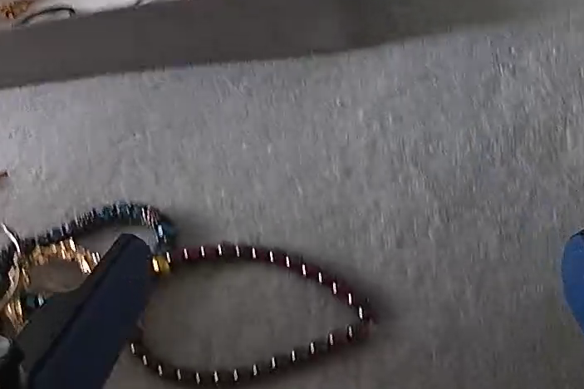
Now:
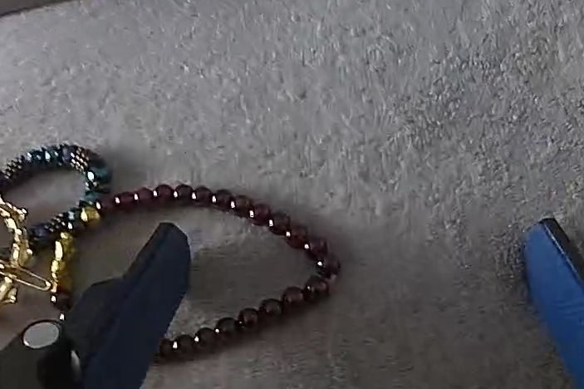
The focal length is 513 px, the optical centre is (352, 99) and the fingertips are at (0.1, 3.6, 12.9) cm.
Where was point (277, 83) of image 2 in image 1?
[325, 162]
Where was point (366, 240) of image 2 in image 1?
[399, 296]
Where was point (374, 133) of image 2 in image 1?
[407, 207]
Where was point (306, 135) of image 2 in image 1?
[351, 207]
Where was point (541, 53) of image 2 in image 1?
[551, 140]
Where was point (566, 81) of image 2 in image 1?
[572, 165]
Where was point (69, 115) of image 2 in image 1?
[137, 177]
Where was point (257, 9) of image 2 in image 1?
[306, 94]
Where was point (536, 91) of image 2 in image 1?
[545, 172]
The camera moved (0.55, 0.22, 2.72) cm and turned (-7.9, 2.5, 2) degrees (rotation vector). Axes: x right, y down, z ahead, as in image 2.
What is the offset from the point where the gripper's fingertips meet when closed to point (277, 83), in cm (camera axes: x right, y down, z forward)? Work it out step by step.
Same point in image 1: (325, 162)
Lens distortion: small
Without the rotation = (325, 162) rotated by (7.9, -2.5, -2) degrees = (304, 92)
Parallax in x = 304 - 277 = 27 px
Pixels from centre = 304 - 352 = -48 px
Depth = (focal length * move right - pixels from centre * move ahead) / parallax = (513 * 0.55 - (-48) * 2.72) / 27 = (282.15 - (-130.56)) / 27 = 412.71 / 27 = 15.3 cm
Right of the camera = (x - centre x) * depth / focal length = (277 - 352) * 15.3 / 513 = -2.2 cm
Down from the camera = (y - centre y) * depth / focal length = (83 - 99) * 15.3 / 513 = -0.5 cm
From the fingertips = (right, down, depth) - fingertips = (-2.2, -0.5, 15.3) - (0.1, 3.6, 12.9) = (-2.3, -4.1, 2.4) cm
Would closing now pinch that exact spot? no
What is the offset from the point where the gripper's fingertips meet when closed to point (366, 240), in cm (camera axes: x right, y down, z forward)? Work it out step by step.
Same point in image 1: (399, 296)
Lens distortion: too large to triangulate
Depth: about 11.8 cm
Right of the camera = (x - centre x) * depth / focal length = (366 - 352) * 11.8 / 513 = 0.3 cm
Down from the camera = (y - centre y) * depth / focal length = (240 - 99) * 11.8 / 513 = 3.2 cm
From the fingertips = (right, down, depth) - fingertips = (0.3, 3.2, 11.8) - (0.1, 3.6, 12.9) = (0.2, -0.4, -1.1) cm
Would closing now pinch that exact spot? yes
